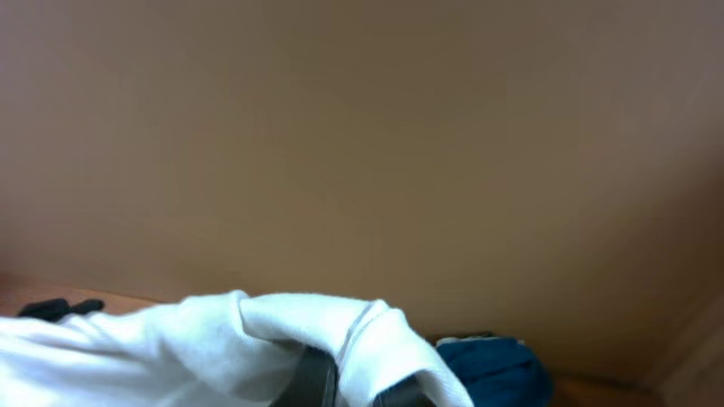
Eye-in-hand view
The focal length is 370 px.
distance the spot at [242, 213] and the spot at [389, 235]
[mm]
263 mm
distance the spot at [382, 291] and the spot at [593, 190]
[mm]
382 mm
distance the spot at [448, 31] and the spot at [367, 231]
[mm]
326 mm
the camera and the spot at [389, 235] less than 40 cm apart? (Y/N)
N
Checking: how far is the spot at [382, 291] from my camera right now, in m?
0.689 m
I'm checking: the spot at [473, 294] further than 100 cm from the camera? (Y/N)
N
